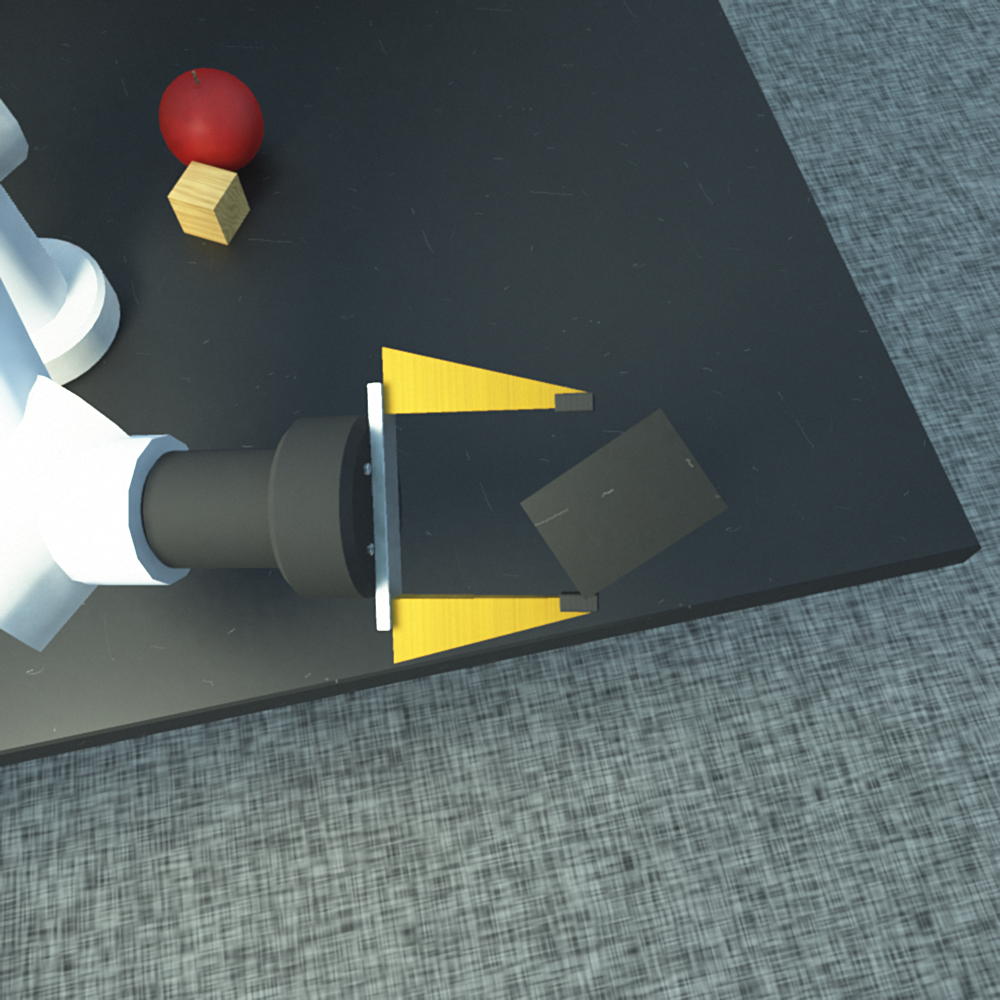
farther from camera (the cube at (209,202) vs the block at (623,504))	cube
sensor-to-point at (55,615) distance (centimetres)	40.4
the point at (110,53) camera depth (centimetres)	78.8
